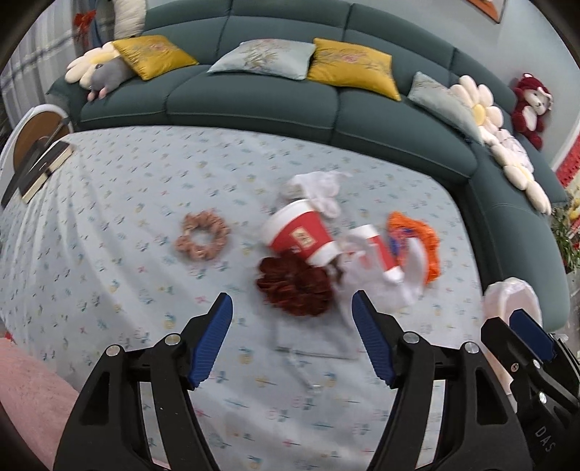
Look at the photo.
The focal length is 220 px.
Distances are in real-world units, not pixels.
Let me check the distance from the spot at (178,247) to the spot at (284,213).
The actual distance between the spot at (178,247) and the spot at (284,213) is close to 14.2 cm.
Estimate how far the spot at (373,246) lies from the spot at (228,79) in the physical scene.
From the spot at (228,79) to the spot at (373,246) it is 88.8 cm.
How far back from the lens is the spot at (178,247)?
In this image, the depth of the spot at (178,247) is roughly 26.0 cm.
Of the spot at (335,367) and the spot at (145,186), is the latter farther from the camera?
yes
